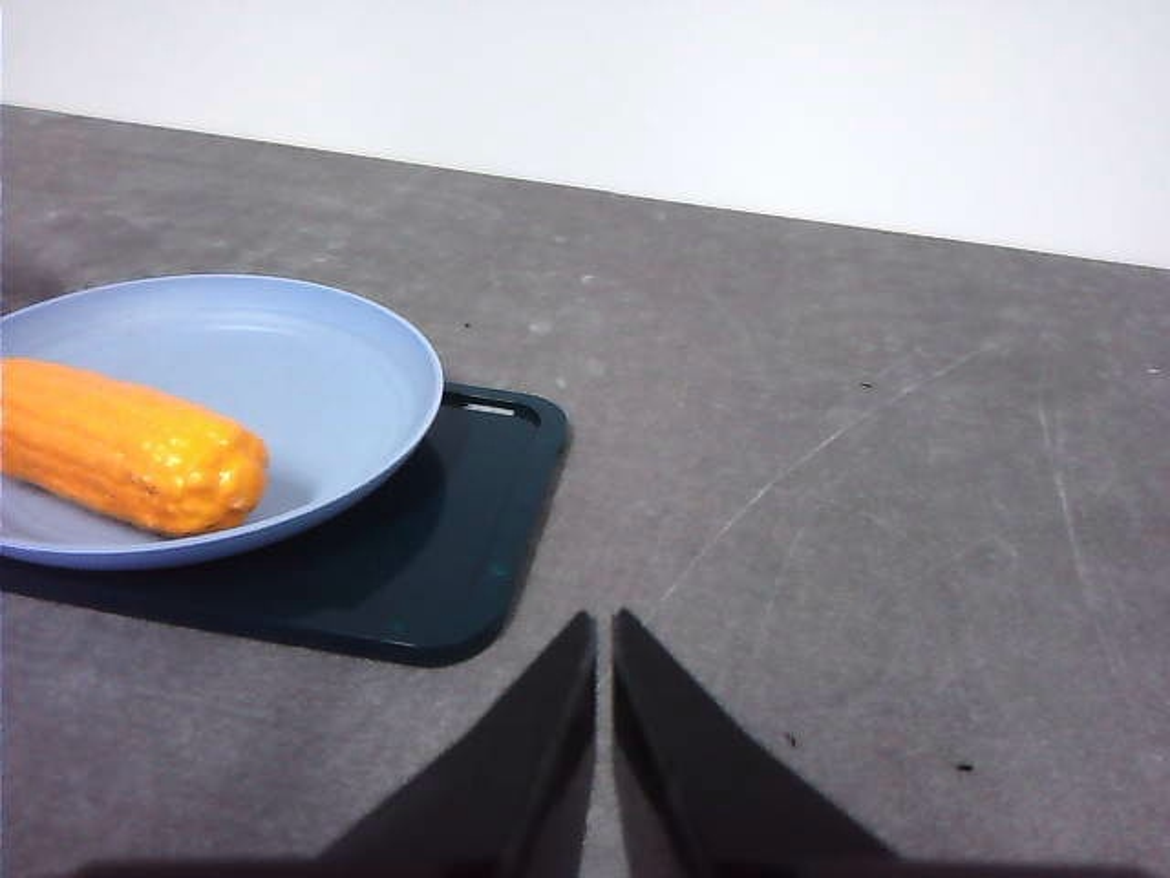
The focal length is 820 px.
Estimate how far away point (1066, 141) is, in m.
0.62
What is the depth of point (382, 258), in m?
0.53
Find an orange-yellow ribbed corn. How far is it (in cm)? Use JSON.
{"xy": [132, 452], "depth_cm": 26.6}
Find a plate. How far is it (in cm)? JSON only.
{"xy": [311, 364], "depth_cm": 39.7}
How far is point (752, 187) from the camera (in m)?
0.67
